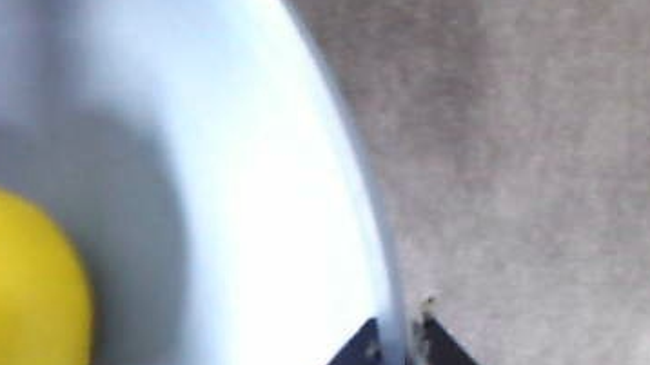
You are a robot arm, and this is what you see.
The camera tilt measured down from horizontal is 55°.
